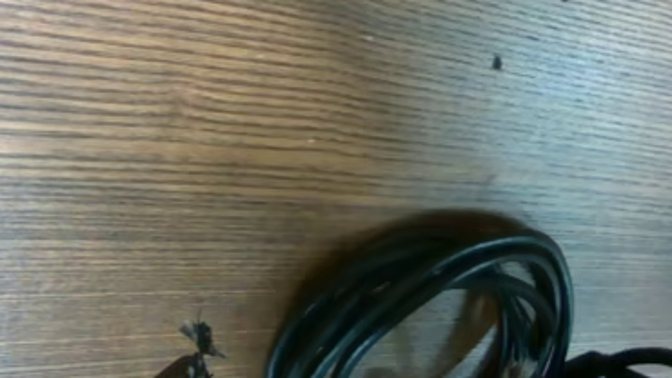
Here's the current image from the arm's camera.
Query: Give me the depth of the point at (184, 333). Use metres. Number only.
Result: 0.181
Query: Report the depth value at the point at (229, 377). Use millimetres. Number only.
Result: 193
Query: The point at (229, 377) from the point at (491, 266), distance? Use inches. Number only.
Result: 3.7
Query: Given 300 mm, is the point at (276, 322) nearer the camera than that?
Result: Yes.
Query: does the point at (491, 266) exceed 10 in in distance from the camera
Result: No.
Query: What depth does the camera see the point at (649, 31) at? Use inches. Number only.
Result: 7.6
